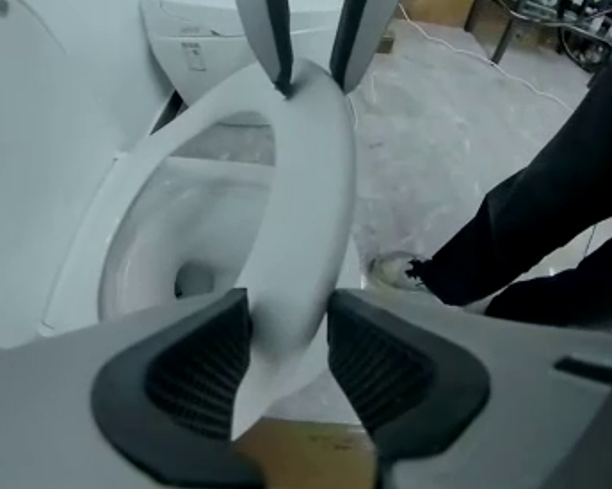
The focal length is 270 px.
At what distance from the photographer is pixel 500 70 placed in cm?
111.9

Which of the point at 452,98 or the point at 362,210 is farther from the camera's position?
the point at 452,98

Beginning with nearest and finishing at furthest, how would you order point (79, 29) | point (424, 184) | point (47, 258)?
1. point (47, 258)
2. point (79, 29)
3. point (424, 184)

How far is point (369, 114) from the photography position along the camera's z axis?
966 millimetres

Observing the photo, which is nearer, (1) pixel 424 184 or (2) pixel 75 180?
(2) pixel 75 180

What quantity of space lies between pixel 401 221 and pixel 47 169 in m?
0.86

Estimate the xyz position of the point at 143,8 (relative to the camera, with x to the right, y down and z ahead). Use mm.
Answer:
(-502, -683, 513)

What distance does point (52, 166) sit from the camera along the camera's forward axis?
26.2 cm

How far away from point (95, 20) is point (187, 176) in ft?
1.86

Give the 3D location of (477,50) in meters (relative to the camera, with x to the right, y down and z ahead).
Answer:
(1.070, -1.076, 1.173)

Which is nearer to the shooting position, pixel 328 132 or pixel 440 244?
pixel 328 132

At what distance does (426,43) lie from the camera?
3.819ft

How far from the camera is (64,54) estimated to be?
0.714 ft

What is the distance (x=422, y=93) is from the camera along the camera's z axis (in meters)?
1.02

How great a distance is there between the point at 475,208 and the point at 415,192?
22.7 cm

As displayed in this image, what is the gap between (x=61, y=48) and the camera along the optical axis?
0.687 feet

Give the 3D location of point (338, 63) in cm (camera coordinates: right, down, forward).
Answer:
(2.2, -10.7, 13.6)

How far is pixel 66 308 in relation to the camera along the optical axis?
0.31 meters

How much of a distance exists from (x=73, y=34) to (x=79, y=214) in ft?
1.62

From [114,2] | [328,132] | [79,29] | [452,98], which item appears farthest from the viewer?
[452,98]

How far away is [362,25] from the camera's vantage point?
0.12m

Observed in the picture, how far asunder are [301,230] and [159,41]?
0.86 m

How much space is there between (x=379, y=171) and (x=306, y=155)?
0.81 metres
